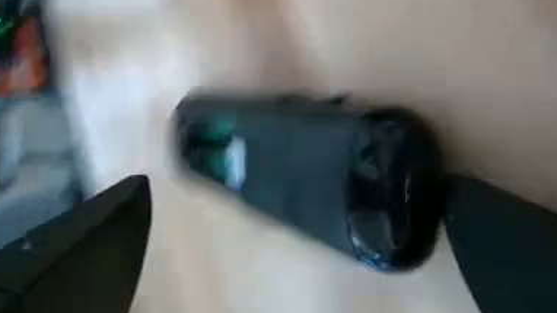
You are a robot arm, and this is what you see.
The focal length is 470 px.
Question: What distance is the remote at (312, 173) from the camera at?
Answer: 131 mm

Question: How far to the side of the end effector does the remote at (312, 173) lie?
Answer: 5 mm to the right

